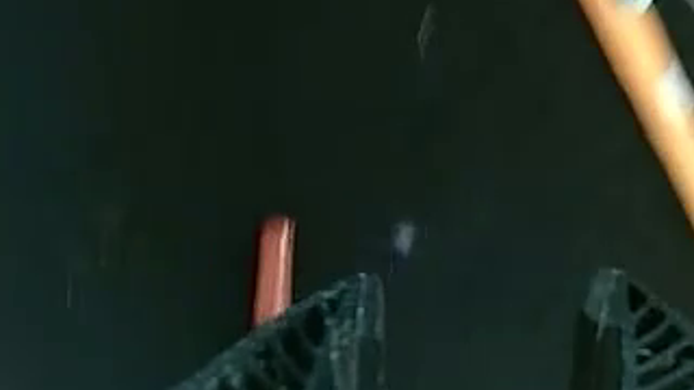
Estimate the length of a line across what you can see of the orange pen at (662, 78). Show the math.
Real size ≈ 1.7 cm
Opposite edges: (628, 96), (682, 69)
Apparent size = √((682 − 628)² + (96 − 69)²) = 60 px
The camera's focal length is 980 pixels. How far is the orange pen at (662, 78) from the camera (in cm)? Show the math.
Depth = focal length × real size / apparent size = 980 × 1.7 / 60 = 27.8 cm
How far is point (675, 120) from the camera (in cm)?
27.8
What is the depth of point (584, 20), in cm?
27.6
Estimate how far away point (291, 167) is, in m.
0.274
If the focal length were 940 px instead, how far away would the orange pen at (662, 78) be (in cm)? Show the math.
Depth = focal length × real size / apparent size = 940 × 1.7 / 60 = 26.6 cm
